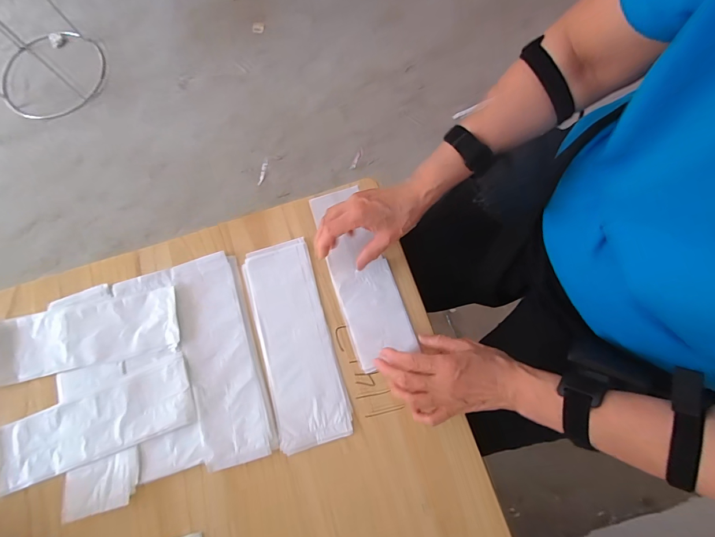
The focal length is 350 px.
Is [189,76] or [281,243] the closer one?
[281,243]

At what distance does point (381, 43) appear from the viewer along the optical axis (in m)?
1.115

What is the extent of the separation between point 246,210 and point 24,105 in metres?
0.796

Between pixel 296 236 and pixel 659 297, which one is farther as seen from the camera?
pixel 296 236

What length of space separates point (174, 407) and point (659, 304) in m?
0.515

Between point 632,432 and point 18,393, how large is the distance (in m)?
0.669

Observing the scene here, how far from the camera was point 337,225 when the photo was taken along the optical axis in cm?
40.4

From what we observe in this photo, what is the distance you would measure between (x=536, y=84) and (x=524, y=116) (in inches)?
1.10

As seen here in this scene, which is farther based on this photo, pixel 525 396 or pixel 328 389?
pixel 328 389

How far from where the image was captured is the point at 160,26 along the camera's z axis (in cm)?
114.8

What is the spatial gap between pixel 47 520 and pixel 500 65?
1374 mm

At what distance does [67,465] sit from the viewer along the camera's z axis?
417mm

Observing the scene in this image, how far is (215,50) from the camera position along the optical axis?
3.724 feet

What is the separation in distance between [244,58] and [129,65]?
0.357 meters

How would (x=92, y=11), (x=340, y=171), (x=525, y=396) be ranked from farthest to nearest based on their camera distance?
(x=92, y=11), (x=340, y=171), (x=525, y=396)

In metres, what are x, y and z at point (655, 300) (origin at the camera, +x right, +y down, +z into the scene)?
(0.256, 0.028, 0.302)

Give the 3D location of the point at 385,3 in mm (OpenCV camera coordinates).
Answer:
(92, -862, 1144)

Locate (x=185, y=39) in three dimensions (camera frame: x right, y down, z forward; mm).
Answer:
(-558, -739, 1137)

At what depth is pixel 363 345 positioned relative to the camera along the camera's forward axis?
44.9 cm

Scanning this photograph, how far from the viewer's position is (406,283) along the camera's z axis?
0.470 metres

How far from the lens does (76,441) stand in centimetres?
42.3

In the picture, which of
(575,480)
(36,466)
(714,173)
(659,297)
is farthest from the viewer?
(575,480)

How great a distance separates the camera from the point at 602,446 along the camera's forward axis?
1.006ft
